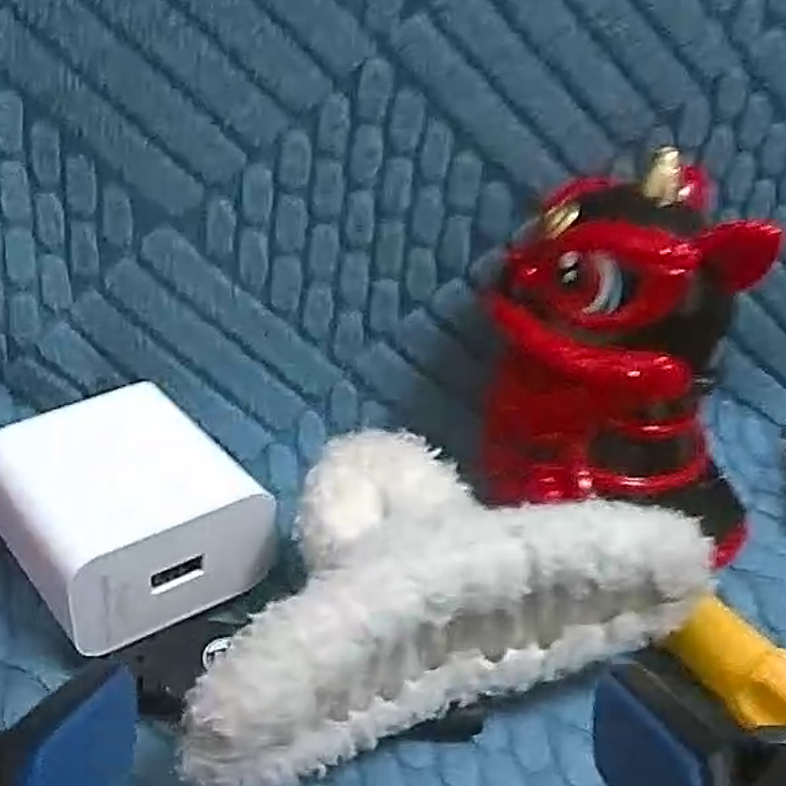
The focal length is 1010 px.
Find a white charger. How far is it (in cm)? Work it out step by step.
Position in the image: (128, 518)
Opposite edges: (14, 559), (235, 461)
Size in pixels = √((235 − 14)² + (559 − 461)²) = 242 px
True size ≈ 5.3 cm
Depth = focal length × true size / size in pixels = 1010 × 5.3 / 242 = 22.1 cm
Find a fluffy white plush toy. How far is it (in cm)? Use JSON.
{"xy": [433, 602], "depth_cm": 18.4}
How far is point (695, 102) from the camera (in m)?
0.226
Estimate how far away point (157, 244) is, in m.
0.226
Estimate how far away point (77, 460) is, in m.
0.215
